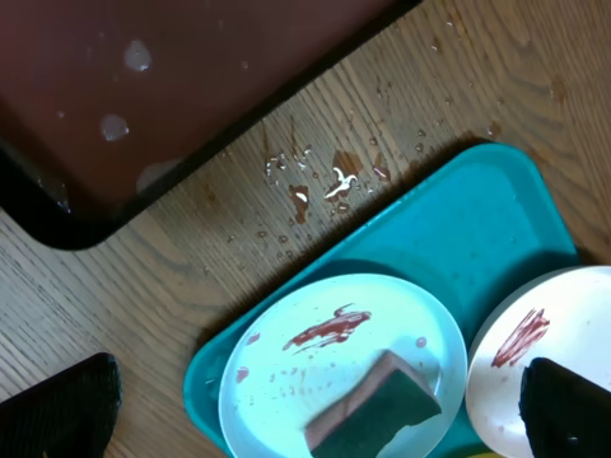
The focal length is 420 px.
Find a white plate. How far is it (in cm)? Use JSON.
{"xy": [295, 379], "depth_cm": 30.8}
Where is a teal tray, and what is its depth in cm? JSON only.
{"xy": [467, 237], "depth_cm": 31.2}
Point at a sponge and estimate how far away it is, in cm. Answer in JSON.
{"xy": [391, 402], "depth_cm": 30.2}
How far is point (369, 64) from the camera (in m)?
0.269
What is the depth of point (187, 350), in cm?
28.8
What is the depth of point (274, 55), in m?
0.250
